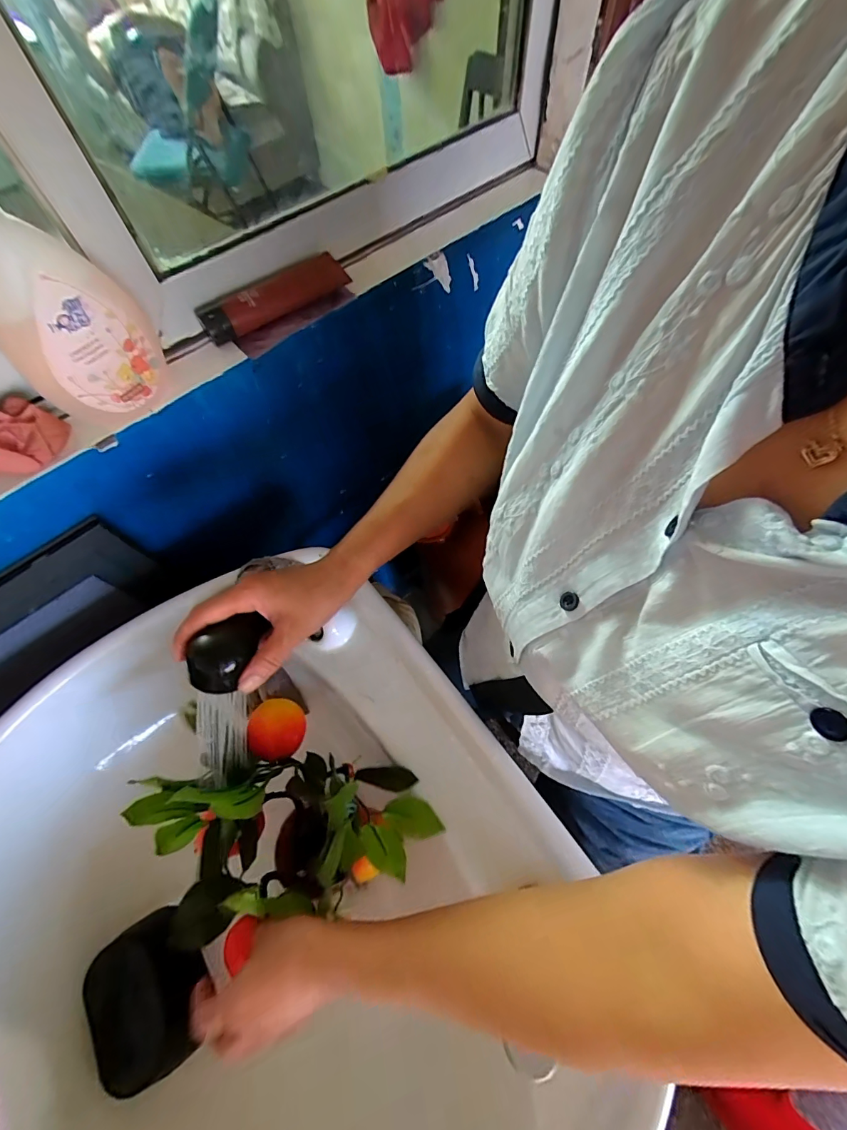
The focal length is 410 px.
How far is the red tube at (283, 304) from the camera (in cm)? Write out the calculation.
Edge pixels: (205, 332), (343, 268)
True size ≈ 16.4 cm
Size in pixels = √((343 - 205)² + (332 - 268)²) = 152 px
Distance = focal length × true size / size in pixels = 410 × 16.4 / 152 = 44.2 cm
